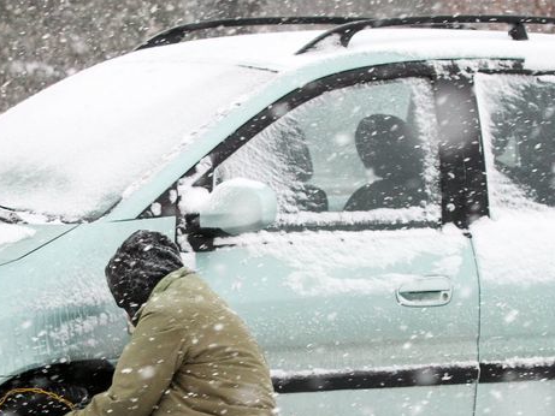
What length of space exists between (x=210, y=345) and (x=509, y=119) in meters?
2.26

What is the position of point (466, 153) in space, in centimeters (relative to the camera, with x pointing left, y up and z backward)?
(-64, 18, -1432)

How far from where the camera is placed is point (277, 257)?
13.6 metres

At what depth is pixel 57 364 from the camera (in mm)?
13414

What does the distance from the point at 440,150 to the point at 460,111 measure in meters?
0.19

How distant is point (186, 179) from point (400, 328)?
2.89ft

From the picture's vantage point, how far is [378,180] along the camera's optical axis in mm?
14137

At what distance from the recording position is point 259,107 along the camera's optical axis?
13.8 m

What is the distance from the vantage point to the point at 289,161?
45.6ft

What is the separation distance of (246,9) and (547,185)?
35.6 meters

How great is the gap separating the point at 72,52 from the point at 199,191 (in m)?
37.0

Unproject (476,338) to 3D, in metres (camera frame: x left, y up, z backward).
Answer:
(-0.66, -0.43, -14.06)

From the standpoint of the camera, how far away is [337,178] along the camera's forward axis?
1400 cm

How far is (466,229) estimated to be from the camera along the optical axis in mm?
14183

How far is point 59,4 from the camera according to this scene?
50.0m

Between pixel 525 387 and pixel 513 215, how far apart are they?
1.96 ft

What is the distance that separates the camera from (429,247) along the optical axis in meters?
14.0

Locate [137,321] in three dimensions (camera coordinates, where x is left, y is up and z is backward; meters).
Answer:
(0.42, -0.34, -12.68)
